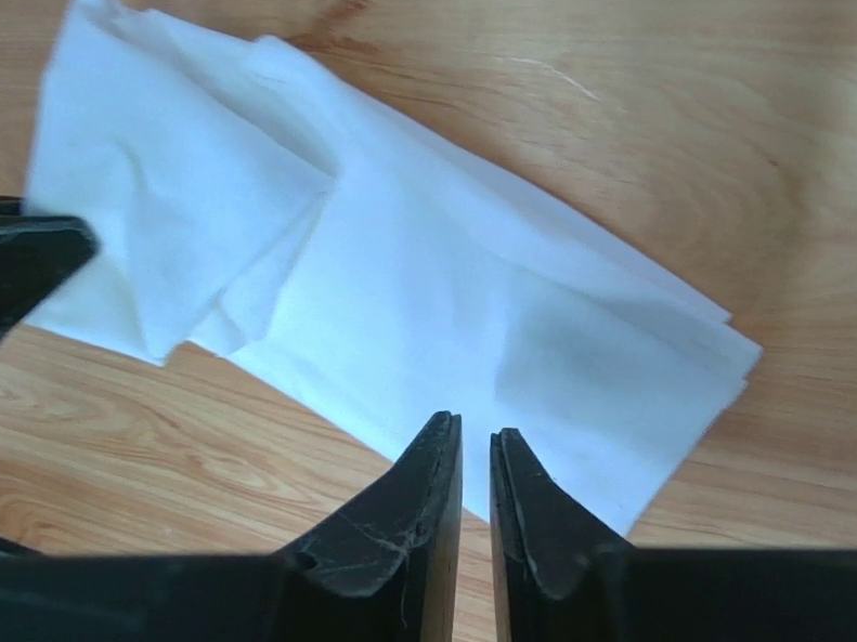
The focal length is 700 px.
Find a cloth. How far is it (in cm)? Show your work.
Location: (324, 247)
Edge pixels: (37, 131), (712, 420)
Size in the image = √((712 - 37)² + (420 - 131)²) = 734 px
Real size ≈ 16.0 cm
Distance = focal length · real size / size in the image = 700 · 16.0 / 734 = 15.3 cm
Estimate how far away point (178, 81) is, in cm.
14.6
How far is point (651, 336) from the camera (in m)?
0.147
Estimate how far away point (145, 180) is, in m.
0.153
